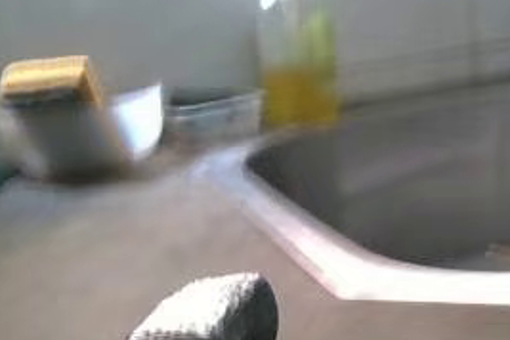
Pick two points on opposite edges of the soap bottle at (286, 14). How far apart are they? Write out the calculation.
Real size ≈ 6.1 cm
Edges: (259, 17), (325, 12)
Size in the image = √((325 − 259)² + (17 − 12)²) = 66 px
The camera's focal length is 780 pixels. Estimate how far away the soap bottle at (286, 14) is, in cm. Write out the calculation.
Depth = focal length × real size ÷ size in the image = 780 × 6.1 ÷ 66 = 72.1 cm
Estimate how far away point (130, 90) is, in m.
0.715
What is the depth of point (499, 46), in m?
0.867
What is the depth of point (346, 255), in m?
0.378
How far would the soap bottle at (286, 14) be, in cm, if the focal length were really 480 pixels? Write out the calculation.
Depth = focal length × real size ÷ size in the image = 480 × 6.1 ÷ 66 = 44.4 cm
